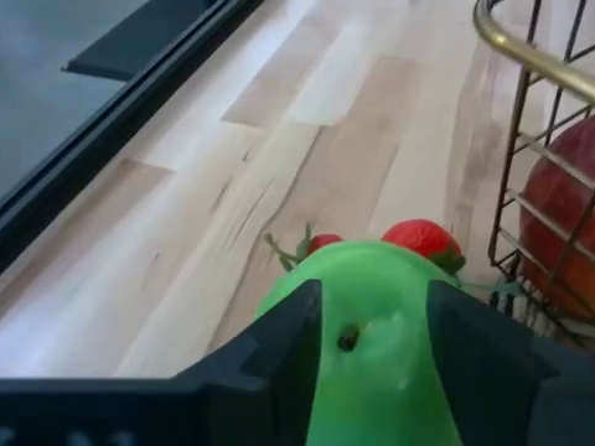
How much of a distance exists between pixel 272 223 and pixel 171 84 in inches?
6.37

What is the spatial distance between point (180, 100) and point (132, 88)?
0.03m

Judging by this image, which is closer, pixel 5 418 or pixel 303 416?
pixel 5 418

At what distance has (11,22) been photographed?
2347 millimetres

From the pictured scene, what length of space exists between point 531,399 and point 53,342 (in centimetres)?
21.7

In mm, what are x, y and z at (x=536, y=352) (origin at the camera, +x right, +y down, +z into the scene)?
(39, 21, 62)

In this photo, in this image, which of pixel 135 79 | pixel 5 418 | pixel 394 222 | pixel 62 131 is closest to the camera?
pixel 5 418

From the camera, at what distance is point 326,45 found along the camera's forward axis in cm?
34.1

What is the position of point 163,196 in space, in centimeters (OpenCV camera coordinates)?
(-8.2, -1.6, 25.7)

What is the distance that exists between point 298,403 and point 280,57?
0.31m

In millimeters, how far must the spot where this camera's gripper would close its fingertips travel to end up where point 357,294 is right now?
10

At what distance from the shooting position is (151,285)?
21.8 centimetres

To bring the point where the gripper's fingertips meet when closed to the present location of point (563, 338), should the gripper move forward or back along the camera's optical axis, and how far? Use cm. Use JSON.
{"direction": "forward", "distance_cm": 5.7}

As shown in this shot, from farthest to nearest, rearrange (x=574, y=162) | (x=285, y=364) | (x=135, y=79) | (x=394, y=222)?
(x=135, y=79) → (x=394, y=222) → (x=574, y=162) → (x=285, y=364)

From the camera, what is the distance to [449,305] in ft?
0.28

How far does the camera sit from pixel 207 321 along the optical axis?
20.1cm

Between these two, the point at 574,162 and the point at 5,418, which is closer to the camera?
the point at 5,418

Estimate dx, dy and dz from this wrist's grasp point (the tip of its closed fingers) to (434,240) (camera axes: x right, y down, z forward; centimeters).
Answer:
(4.0, -1.2, 6.6)

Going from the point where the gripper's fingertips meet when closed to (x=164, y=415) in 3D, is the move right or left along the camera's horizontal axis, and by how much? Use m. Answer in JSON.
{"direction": "left", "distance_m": 0.033}

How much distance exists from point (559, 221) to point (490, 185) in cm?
10.3

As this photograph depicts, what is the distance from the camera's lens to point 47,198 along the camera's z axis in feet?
0.84

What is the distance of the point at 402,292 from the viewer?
114 millimetres

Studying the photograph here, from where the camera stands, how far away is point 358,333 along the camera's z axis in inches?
4.41

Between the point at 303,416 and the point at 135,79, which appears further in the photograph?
the point at 135,79

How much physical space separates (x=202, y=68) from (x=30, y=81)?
2.04 meters

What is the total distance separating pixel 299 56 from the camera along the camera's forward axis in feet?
1.10

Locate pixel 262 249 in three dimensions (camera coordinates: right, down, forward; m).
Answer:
(-0.019, 0.015, 0.223)
